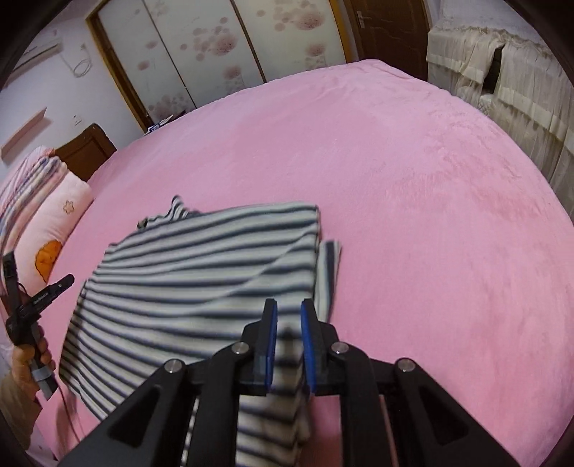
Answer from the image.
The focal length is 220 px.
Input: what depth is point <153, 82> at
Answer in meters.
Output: 1.370 m
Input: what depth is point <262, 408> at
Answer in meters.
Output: 0.125 m
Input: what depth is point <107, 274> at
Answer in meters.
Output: 0.296 m
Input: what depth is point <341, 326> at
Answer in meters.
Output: 0.157 m
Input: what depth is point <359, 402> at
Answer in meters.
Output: 0.049 m
